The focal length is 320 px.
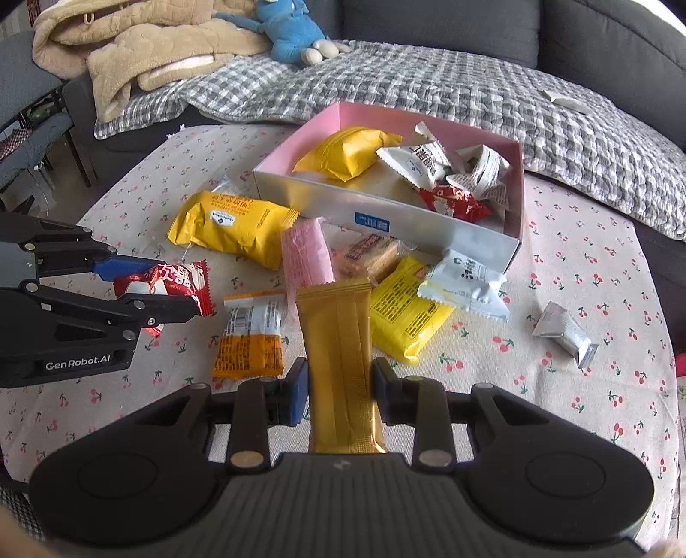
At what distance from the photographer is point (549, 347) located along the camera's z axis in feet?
0.683

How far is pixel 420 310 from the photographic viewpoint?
210 millimetres

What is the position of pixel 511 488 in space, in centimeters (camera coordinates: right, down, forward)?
(3.1, 3.5, 4.3)

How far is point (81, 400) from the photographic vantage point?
19.8 cm

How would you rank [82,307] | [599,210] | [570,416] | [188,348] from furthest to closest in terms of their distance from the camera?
[599,210] → [188,348] → [570,416] → [82,307]

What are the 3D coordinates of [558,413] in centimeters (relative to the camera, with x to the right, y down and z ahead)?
(15.5, 8.6, 17.6)

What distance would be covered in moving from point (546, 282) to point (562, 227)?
0.099 meters

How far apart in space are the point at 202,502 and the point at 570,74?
1001 millimetres

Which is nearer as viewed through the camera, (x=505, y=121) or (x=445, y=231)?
(x=445, y=231)

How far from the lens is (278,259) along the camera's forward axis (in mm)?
269

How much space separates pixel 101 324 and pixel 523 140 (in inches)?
18.15

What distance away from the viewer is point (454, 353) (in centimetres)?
21.2

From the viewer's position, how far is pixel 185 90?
0.478m

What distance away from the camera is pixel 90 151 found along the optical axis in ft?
2.315

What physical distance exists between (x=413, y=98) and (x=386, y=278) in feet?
1.039

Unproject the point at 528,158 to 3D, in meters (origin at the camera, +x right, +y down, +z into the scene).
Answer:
(0.243, -0.171, 0.334)

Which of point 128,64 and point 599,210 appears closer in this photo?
point 599,210

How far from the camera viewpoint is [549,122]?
32.5 cm

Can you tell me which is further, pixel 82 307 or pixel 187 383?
pixel 187 383

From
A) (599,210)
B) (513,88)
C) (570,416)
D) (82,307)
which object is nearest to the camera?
(82,307)

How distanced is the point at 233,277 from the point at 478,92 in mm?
416

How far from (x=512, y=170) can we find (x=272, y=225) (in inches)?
10.47

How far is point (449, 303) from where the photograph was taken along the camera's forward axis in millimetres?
195
